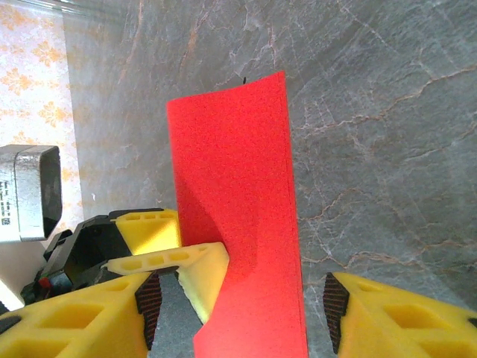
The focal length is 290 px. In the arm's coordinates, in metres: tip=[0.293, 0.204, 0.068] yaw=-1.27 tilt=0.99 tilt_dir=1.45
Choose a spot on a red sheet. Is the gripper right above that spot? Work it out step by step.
Red sheet: pixel (231, 133)
Where the gripper would land: (342, 251)
Error right in the image ≈ -0.071 m
Error up in the image ≈ 0.052 m
Image right, in the arm's axes = (cos(yaw), sin(yaw)) = (cos(-1.27), sin(-1.27)) = (0.296, -0.955)
Image up, in the arm's axes = (-sin(yaw), cos(yaw)) = (0.955, 0.296)
Move = error right × image right + error up × image up = -0.071 × (0.296, -0.955) + 0.052 × (0.955, 0.296) = (0.029, 0.083) m
New position = tip + move = (0.293, 0.204) + (0.029, 0.083) = (0.322, 0.287) m
Length of the move = √(0.029² + 0.083²) = 0.088 m
Lined up (within 0.02 m)? 0.088 ≥ 0.02, so no
